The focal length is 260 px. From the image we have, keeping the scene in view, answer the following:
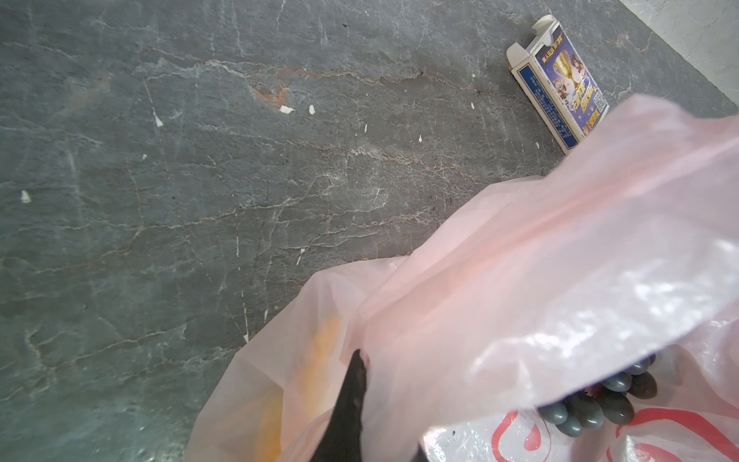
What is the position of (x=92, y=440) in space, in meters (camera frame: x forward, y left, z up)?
(0.100, 0.106, -0.079)

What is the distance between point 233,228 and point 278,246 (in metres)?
0.022

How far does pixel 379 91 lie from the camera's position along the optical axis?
16.8 cm

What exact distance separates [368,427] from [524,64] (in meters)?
0.253

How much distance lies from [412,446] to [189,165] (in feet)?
0.450

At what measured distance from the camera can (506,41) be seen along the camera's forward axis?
0.222 meters

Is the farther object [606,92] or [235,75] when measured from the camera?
[606,92]

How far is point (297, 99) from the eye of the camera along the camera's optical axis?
146 mm

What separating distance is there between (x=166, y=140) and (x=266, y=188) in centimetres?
4.8

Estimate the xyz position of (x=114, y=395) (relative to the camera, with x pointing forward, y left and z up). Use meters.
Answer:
(0.103, 0.102, -0.065)

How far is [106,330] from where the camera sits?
105mm

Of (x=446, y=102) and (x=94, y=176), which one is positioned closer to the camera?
(x=94, y=176)

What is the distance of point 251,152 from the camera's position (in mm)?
134

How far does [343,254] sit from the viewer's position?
0.145m

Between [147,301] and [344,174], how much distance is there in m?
0.107

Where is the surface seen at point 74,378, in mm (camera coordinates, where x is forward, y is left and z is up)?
(100, 114, -57)

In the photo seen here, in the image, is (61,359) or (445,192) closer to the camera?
(61,359)

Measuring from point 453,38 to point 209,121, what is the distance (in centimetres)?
18.2

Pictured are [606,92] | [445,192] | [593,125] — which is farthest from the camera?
[606,92]

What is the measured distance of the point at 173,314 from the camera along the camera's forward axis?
0.373ft

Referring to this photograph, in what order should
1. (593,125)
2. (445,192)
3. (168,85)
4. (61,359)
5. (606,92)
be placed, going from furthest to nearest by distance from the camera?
(606,92), (593,125), (445,192), (168,85), (61,359)

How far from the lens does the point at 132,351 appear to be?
107mm

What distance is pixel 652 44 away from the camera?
33.5 centimetres
